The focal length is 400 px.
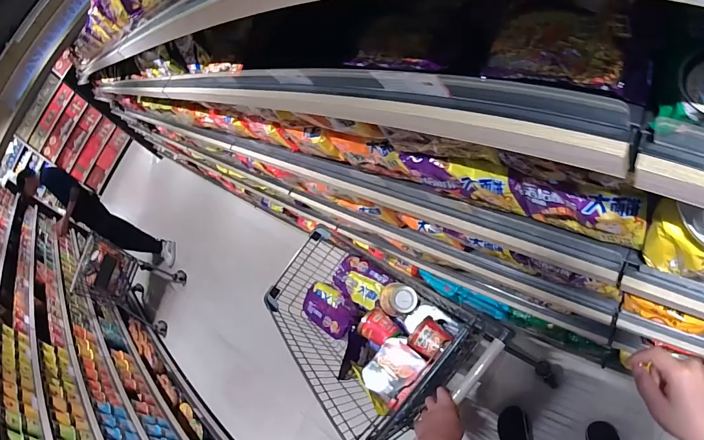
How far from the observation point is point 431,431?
1.990ft

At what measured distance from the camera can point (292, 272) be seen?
1.37m

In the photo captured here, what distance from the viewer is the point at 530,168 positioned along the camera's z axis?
0.47m

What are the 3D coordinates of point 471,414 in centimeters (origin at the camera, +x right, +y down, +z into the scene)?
(45.3, 80.3, 143.7)

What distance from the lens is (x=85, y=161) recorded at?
413.0 cm

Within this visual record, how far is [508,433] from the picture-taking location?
129.3 centimetres

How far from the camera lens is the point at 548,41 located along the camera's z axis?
0.977 feet

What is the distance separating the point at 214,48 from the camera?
29.55 inches

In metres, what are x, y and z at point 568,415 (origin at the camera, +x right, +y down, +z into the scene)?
(0.778, 0.753, 1.205)

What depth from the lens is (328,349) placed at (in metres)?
1.35

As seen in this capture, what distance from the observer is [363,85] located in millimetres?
470

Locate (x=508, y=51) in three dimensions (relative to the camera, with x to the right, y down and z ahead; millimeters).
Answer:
(140, -161, 330)
